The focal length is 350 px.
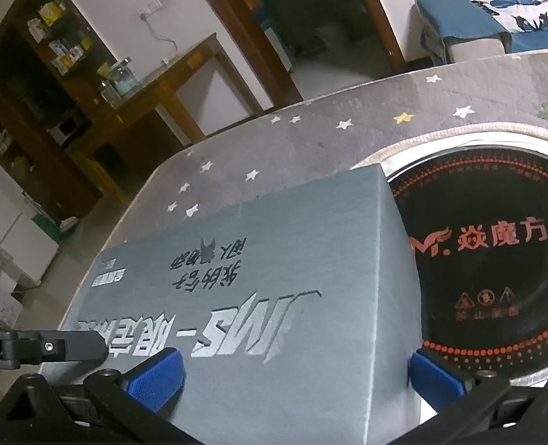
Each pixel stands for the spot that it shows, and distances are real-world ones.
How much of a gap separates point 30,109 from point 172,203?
140.17 inches

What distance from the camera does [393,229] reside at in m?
0.163

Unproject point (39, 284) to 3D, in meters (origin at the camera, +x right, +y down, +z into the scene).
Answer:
(-2.333, 0.530, 2.952)

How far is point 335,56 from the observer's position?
113.91 inches

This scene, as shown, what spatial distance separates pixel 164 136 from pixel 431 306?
2.599 meters

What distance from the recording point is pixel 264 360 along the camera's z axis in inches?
4.85

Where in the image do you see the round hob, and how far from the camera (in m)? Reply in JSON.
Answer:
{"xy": [532, 261], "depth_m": 0.189}

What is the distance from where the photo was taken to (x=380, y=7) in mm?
1618

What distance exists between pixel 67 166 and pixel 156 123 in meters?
1.512

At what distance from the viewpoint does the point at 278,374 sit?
0.382 ft

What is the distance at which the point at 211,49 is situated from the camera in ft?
6.095

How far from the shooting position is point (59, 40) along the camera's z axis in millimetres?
2125

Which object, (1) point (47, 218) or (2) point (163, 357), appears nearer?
(2) point (163, 357)

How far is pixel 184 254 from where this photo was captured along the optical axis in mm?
202

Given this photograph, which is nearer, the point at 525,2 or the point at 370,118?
the point at 370,118

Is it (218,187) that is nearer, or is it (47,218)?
(218,187)

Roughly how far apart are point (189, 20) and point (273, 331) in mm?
2216

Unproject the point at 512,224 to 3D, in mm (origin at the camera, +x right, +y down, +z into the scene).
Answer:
(171, -4, 217)
